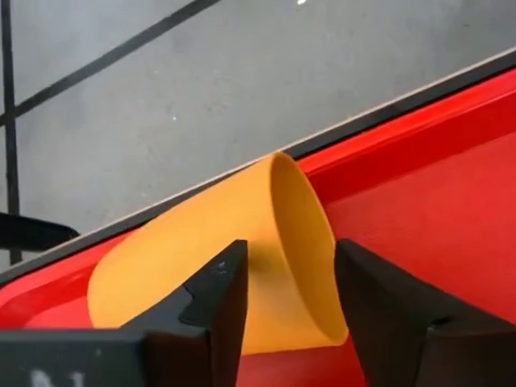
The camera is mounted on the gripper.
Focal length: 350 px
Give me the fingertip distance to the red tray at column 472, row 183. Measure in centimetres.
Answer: About 10.2 centimetres from the red tray at column 472, row 183.
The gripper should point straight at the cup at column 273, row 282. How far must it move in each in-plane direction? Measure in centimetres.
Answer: Move the gripper 0.6 centimetres left and 0.8 centimetres down.
